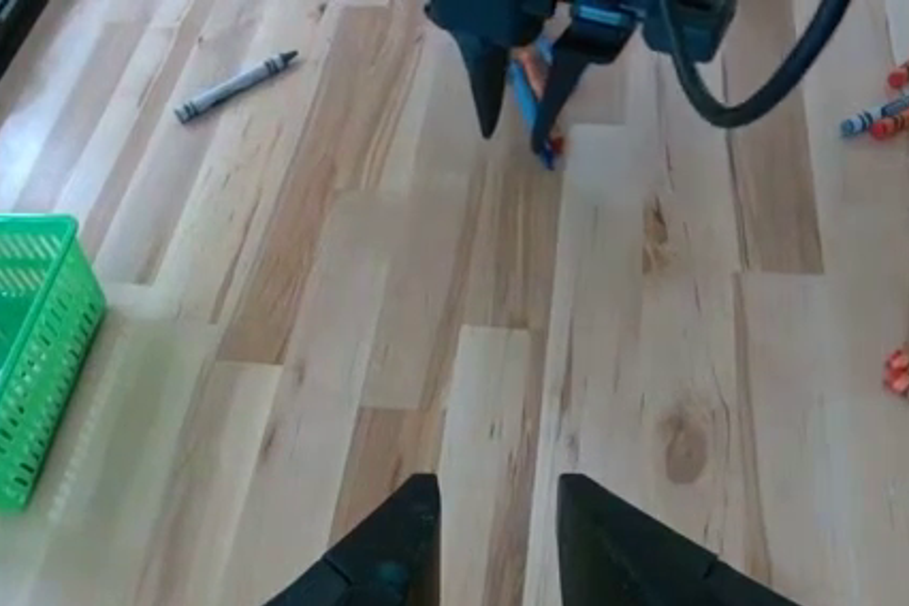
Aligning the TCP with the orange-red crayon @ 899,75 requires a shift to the right.
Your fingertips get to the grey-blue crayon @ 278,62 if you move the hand 12.0 centimeters left, 10.4 centimeters up and 40.6 centimeters forward.
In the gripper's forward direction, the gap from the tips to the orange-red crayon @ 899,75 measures 32.7 centimeters.
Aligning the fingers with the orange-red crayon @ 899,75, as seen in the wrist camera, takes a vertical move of 9.1 centimeters up.
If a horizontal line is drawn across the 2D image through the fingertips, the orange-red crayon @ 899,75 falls above it.
